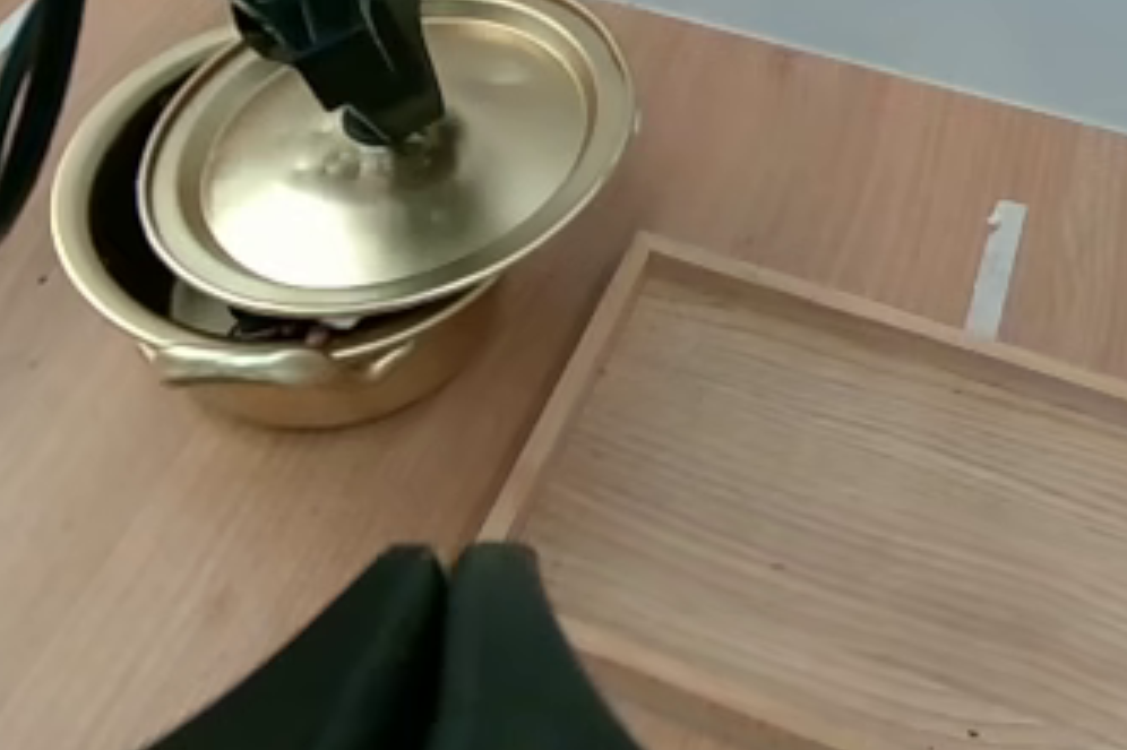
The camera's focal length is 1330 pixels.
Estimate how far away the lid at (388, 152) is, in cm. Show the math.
True size ~ 16.8 cm
Endpoints: (149, 240), (624, 66)
Size in the image = sqrt((624 - 149)**2 + (240 - 66)**2) = 506 px
Depth = focal length * true size / size in the image = 1330 * 16.8 / 506 = 44.2 cm
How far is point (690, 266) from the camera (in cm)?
48.9
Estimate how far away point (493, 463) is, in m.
0.458
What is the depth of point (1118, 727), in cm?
39.0
